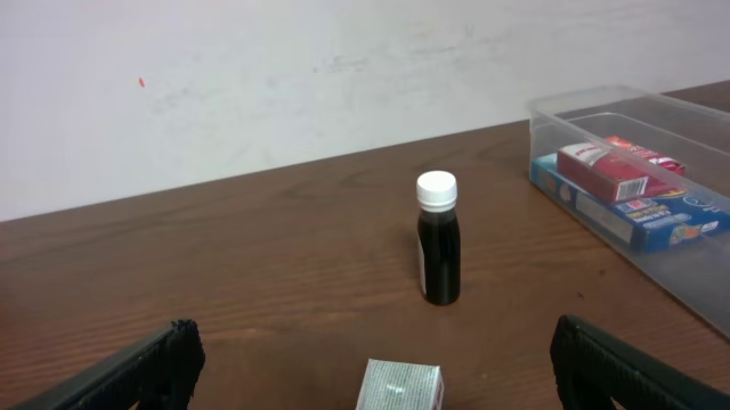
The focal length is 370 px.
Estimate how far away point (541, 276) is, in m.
0.334
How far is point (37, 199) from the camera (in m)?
0.579
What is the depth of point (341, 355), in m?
0.291
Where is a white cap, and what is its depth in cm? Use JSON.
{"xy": [436, 190], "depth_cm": 27.2}
